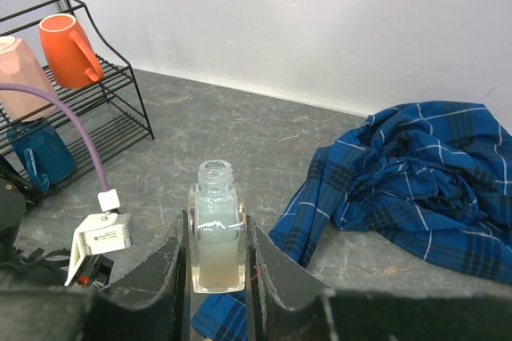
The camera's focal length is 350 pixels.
Which is the wider of the two in real life, the orange mug or the bottle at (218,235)?
=> the orange mug
quick one: does the bottle move right or left to get to the orange mug?
=> left
Which direction on screen, down or up, brings the bottle to the orange mug?
=> up
Seen from the camera, does the bottle have to move closer or farther to get over to the orange mug?
=> farther
